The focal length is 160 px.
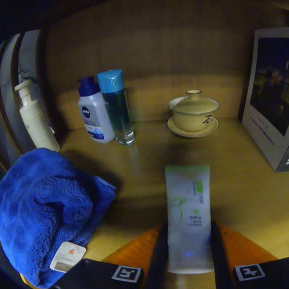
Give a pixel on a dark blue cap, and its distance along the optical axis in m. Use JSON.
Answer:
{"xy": [88, 87], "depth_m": 0.247}

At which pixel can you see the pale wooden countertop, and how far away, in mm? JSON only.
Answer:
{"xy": [282, 201], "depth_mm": 143}

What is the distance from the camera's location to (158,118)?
0.35 metres

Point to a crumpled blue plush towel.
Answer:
[41,206]

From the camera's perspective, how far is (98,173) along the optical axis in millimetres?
254

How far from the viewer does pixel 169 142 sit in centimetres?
29.5

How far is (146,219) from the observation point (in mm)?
176

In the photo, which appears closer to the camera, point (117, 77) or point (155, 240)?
point (155, 240)

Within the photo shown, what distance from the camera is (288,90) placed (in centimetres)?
13.1

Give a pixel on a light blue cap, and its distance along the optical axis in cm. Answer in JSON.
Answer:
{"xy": [111, 81], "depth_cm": 22.5}

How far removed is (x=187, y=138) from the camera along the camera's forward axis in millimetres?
294

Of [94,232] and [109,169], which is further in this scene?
[109,169]

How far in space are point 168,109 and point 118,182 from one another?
0.20 metres

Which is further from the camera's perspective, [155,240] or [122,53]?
[122,53]

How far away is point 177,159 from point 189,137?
6.4cm

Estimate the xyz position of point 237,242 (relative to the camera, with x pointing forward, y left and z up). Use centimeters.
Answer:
(7.8, -5.9, -7.8)

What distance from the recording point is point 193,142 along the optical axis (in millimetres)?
283

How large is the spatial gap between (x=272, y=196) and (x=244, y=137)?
15.6 cm

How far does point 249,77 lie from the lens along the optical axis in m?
0.25

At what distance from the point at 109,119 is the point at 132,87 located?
0.305 ft

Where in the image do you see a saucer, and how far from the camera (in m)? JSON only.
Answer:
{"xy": [198, 134], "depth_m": 0.285}

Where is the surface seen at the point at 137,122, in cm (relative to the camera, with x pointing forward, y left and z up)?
(36.9, 1.6, 5.6)

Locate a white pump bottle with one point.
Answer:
(35, 118)
